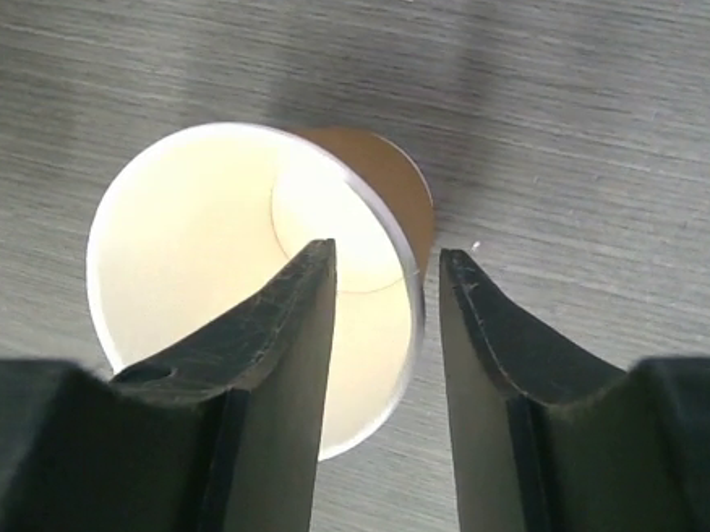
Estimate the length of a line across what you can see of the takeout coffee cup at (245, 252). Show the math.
Physical size ≈ 8.2 cm
Opposite edges: (106, 192), (422, 328)
Size in the image = √((422 − 106)² + (328 − 192)²) = 344 px
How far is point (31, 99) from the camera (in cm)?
26.2
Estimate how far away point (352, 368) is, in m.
0.177
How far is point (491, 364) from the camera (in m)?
0.079
